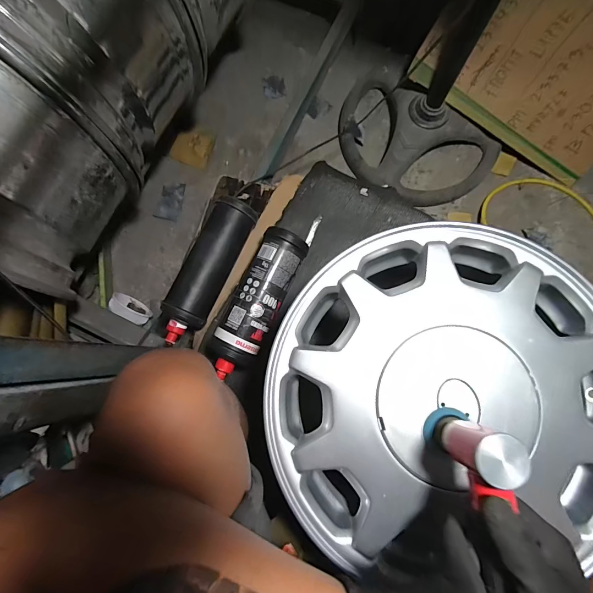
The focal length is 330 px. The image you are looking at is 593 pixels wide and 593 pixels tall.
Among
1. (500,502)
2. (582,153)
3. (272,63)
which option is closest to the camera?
(500,502)

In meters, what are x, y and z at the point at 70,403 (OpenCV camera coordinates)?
(-0.269, 0.128, 0.394)

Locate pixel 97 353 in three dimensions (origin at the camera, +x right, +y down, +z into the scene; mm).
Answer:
(-234, 68, 388)

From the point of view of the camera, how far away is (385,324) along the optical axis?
1.272ft

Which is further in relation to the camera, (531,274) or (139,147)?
(139,147)

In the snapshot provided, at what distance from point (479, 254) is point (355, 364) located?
227 mm

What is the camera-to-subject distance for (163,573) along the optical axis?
0.678ft

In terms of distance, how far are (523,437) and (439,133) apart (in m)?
0.720

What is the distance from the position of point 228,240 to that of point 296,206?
153mm

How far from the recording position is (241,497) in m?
0.314

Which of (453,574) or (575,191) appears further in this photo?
(575,191)

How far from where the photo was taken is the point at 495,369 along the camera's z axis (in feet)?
1.214

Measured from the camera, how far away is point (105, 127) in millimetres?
455

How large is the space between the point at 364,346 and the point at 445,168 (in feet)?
2.257

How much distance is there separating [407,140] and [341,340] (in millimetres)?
624

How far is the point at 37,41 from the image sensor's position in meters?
0.371

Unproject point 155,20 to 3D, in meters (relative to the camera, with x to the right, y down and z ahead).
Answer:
(-0.208, -0.409, 0.490)

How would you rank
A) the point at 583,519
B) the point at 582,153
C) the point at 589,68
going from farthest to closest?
the point at 582,153
the point at 589,68
the point at 583,519

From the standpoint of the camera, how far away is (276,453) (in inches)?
14.95

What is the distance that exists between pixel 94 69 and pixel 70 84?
0.054 m

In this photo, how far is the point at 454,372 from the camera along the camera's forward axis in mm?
373

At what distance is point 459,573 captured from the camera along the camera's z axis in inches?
10.03
